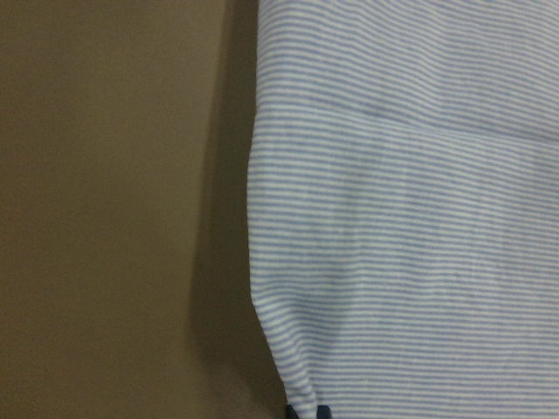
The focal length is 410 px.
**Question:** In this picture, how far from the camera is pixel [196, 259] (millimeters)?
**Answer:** 156

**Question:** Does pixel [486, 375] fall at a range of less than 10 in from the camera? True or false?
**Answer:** True

